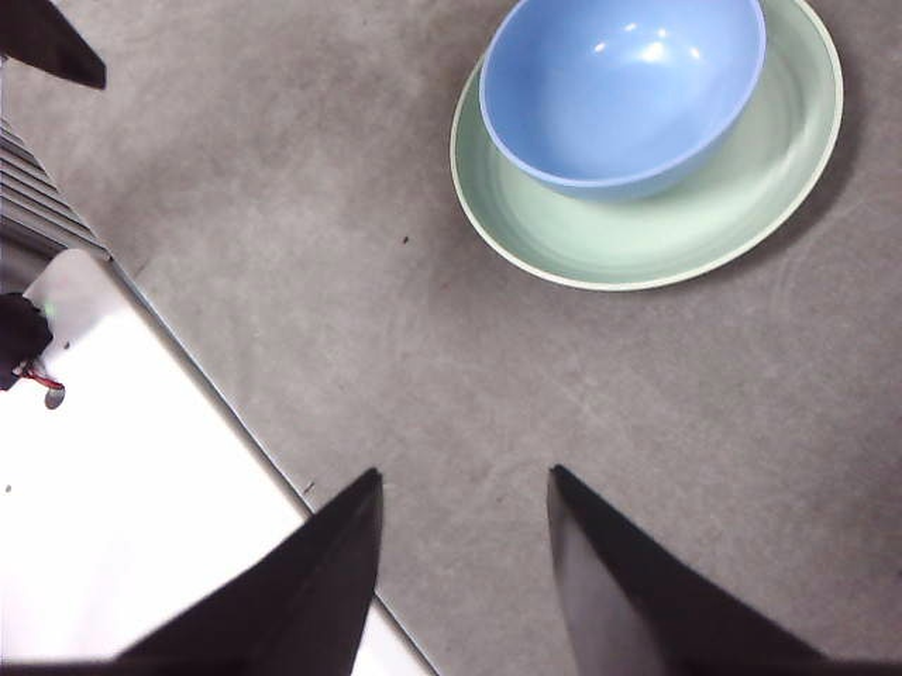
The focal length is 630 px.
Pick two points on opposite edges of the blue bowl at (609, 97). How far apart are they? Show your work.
True span ≈ 12.9 cm
Edge pixels: (481, 99), (749, 99)
Apparent span = 749 - 481 = 268 px
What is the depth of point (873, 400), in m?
0.279
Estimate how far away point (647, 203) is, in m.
0.345
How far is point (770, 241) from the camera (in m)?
0.315
